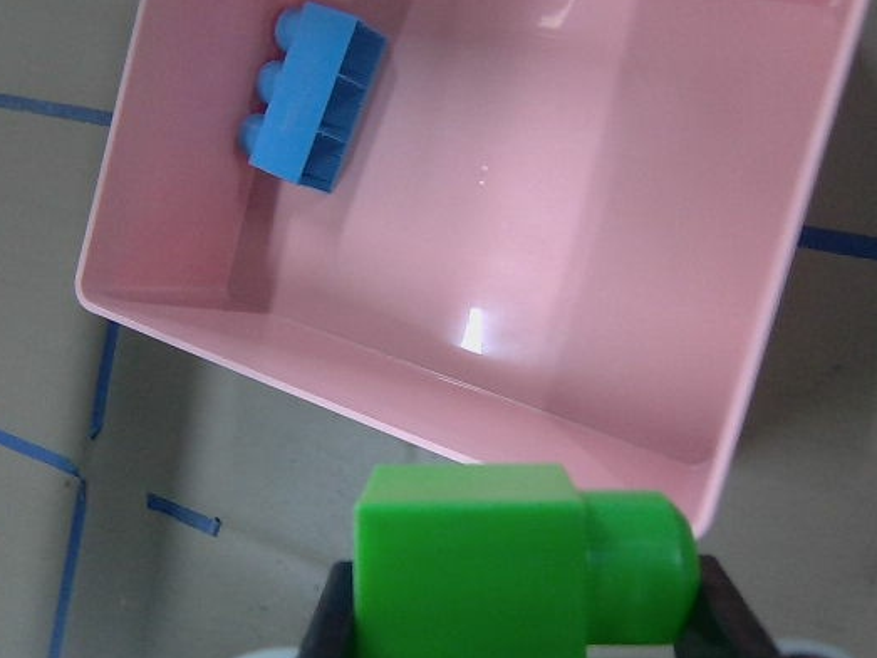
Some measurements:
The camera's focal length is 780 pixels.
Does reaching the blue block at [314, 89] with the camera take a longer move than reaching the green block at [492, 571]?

yes

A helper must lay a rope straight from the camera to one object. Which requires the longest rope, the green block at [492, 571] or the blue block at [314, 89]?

the blue block

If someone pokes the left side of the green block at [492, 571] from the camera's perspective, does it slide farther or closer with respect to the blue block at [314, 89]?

farther

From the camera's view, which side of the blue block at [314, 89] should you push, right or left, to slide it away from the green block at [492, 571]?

right

